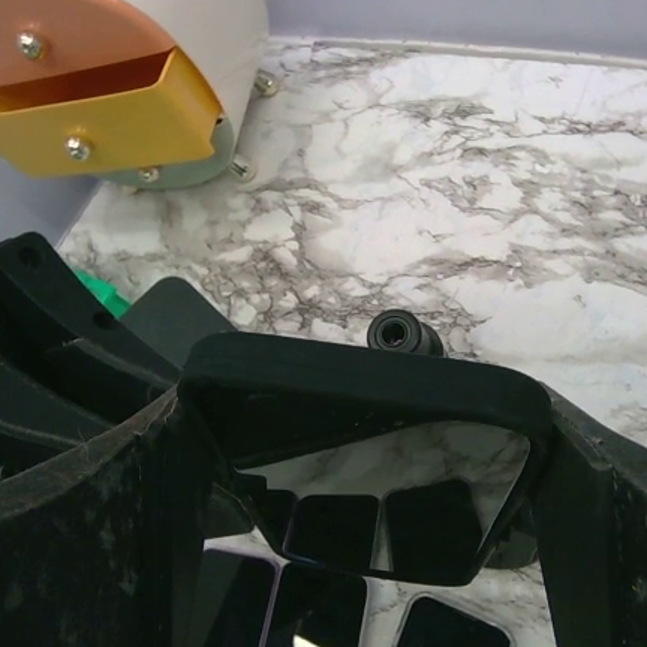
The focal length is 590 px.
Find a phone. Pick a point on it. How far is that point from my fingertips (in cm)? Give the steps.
Where the fingertips would meet: at (370, 397), depth ≈ 14.9 cm
Phone: at (444, 641), depth ≈ 37.1 cm
Forward = object depth − fingertip depth = 37.1 − 14.9 = 22.2 cm
Right of the fingertips ≈ 3.8 cm
Down from the fingertips ≈ 18.5 cm
Straight-line distance = √(forward² + right² + down²) = √(22.2² + 3.8² + 18.5²) = 29.1 cm
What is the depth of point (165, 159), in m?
0.525
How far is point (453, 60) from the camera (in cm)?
62.2
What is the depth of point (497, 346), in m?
0.461
